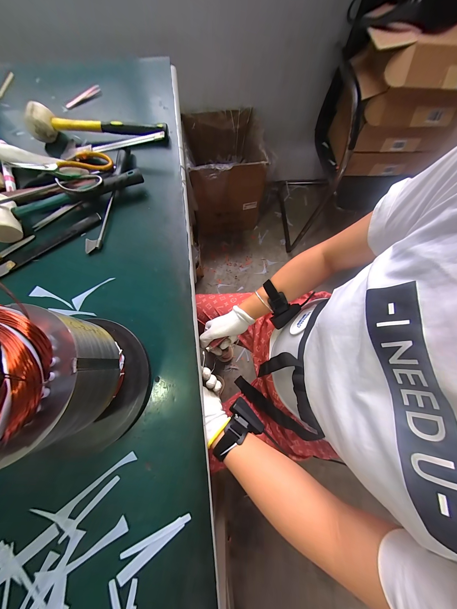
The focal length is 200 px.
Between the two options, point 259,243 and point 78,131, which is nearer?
point 78,131

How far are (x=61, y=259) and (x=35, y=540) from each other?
0.416 metres

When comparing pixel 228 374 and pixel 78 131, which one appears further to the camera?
pixel 228 374

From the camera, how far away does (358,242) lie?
294mm

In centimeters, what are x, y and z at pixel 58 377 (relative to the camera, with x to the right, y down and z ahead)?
(-16.9, 7.3, 19.4)

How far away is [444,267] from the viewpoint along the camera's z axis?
6.27 inches

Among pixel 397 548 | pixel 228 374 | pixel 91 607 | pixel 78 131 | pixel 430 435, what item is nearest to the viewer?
pixel 430 435

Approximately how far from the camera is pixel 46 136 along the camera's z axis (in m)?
0.418

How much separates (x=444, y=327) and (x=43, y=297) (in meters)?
0.533

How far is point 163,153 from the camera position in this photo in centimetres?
46.6

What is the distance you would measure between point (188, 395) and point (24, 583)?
29.3cm

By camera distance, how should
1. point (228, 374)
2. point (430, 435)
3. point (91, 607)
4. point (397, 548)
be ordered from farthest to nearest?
point (228, 374) > point (91, 607) > point (397, 548) > point (430, 435)

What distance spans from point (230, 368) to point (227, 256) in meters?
0.673

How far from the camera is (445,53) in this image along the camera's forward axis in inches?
21.85

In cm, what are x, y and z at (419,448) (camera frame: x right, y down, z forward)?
(15.3, 11.5, 15.6)

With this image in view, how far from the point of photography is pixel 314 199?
1.428 m

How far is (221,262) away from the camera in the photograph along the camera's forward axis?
4.018 ft

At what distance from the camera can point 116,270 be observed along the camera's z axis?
0.365m

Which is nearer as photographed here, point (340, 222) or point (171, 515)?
point (171, 515)

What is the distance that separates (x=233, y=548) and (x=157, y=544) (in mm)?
1061

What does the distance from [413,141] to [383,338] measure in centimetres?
104.5

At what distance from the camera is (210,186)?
91.9cm

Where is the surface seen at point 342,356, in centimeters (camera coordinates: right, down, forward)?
(13.3, 6.0, 22.8)
